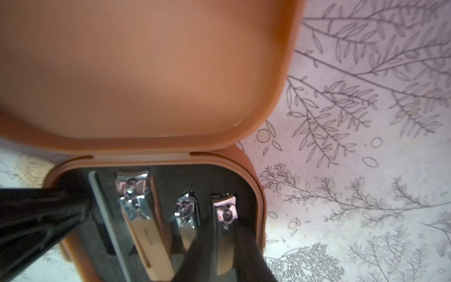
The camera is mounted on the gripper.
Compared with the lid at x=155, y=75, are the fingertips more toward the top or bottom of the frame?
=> Bottom.
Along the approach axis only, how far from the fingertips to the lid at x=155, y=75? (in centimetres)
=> 1.1 centimetres.
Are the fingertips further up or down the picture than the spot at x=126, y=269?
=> Up.
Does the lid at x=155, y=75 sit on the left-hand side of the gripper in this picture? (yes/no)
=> Yes.
